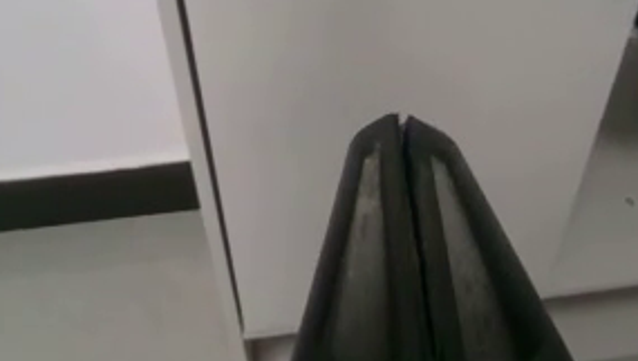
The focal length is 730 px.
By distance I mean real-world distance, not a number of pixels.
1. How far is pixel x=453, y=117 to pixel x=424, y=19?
roughly 56 mm
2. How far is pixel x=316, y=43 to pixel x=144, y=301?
roughly 345 mm
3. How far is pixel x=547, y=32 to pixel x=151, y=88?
roughly 322 mm
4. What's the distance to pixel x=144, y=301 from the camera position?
Roughly 566 mm.
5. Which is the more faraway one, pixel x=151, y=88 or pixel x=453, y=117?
Pixel x=151, y=88 sits farther back.
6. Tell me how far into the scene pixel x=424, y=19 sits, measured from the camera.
Pixel x=424, y=19 sits about 283 mm away.
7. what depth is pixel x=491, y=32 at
292 mm from the camera.
